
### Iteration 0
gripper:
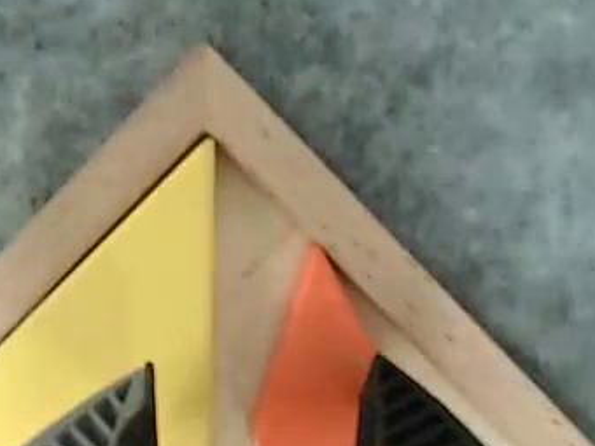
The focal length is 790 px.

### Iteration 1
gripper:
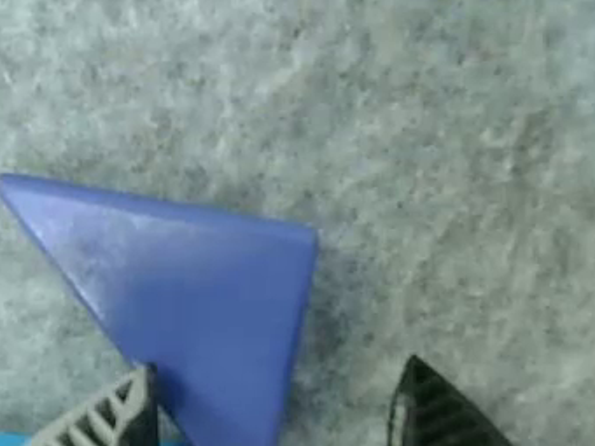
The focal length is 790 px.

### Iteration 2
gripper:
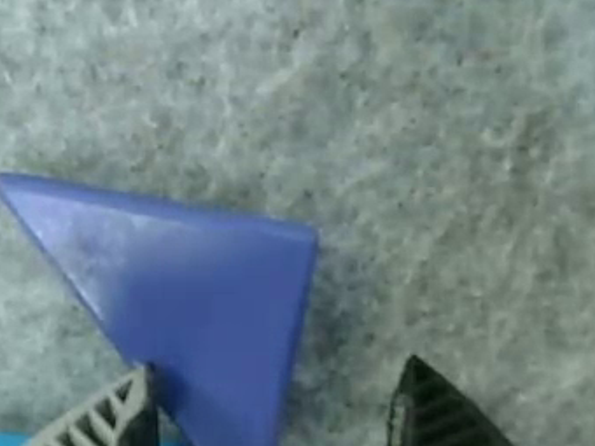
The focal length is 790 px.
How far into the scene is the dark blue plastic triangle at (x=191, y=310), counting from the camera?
4.1 in
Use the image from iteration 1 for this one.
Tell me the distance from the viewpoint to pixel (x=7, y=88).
4.2 in
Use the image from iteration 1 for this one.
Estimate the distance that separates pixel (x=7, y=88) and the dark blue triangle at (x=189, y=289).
1.5 in
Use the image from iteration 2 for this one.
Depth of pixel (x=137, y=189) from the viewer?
4.4 in
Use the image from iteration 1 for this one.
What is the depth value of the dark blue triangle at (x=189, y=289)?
4.1 in
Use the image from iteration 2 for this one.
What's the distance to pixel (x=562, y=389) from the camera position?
4.8 in
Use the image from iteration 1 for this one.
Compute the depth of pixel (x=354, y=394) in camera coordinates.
4.6 in
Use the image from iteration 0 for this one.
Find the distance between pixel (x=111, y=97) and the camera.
4.3 in
